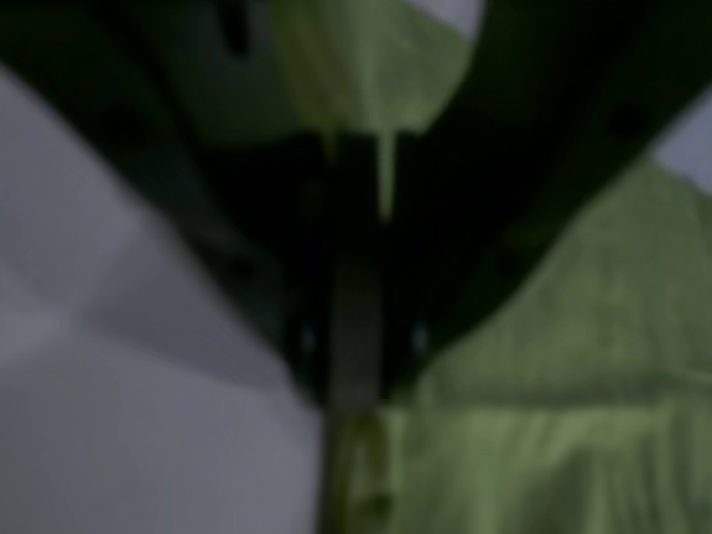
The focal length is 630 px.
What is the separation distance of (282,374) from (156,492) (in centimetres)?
2.8

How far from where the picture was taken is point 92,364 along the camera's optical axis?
93 mm

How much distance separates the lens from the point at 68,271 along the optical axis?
95 millimetres

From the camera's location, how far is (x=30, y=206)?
9.5 centimetres

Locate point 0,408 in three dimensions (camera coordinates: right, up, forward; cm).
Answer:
(-4.5, -1.8, 8.4)

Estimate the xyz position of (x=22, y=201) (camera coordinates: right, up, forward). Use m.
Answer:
(-0.048, 0.009, 0.094)

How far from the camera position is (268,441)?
0.11m

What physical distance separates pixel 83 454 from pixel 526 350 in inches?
4.21

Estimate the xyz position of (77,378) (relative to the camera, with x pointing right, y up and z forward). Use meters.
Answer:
(-0.039, -0.016, 0.091)

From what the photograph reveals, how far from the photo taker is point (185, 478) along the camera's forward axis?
9.6cm

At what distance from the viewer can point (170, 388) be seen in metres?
0.10

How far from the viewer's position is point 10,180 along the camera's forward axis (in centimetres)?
9.4

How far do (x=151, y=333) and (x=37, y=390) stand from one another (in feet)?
0.06

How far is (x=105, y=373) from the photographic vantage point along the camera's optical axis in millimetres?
93

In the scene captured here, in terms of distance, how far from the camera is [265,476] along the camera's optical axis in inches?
4.10

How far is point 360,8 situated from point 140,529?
129 millimetres

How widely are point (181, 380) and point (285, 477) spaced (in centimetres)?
2.4
